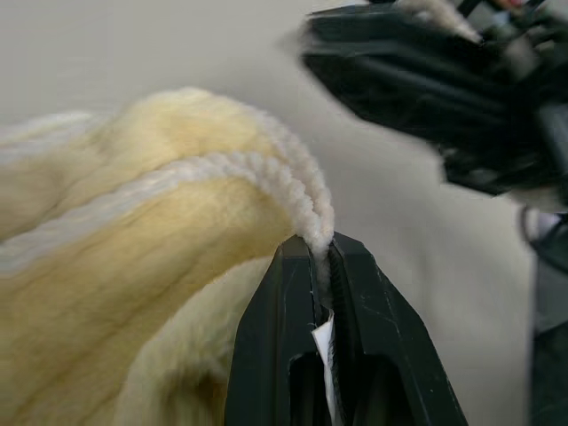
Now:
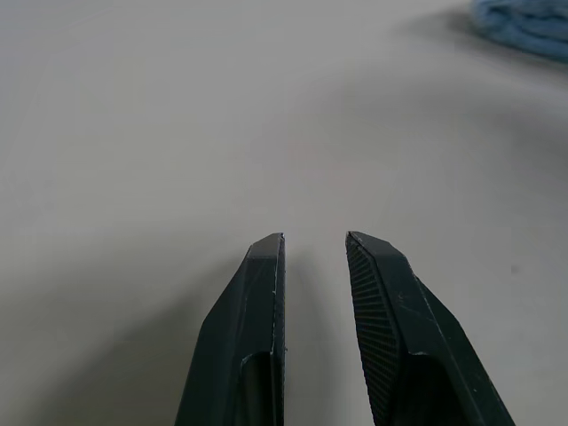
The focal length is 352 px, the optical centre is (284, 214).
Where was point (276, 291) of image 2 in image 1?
on the gripper
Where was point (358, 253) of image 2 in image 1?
on the gripper
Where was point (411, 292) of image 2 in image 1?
on the gripper
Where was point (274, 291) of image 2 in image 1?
on the gripper
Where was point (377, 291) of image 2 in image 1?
on the gripper
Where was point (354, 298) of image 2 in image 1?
on the gripper
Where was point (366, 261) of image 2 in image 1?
on the gripper
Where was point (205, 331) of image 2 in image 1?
on the gripper
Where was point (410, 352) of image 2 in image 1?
on the gripper
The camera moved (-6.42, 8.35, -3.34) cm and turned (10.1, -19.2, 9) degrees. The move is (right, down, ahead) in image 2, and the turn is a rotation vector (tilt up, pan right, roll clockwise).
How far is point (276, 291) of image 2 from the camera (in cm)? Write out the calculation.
Same point in image 1: it moves with the camera, so can't triangulate
Estimated depth ≈ 7.0 cm
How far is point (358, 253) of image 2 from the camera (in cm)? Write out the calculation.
Same point in image 1: it moves with the camera, so can't triangulate
Estimated depth ≈ 8.6 cm
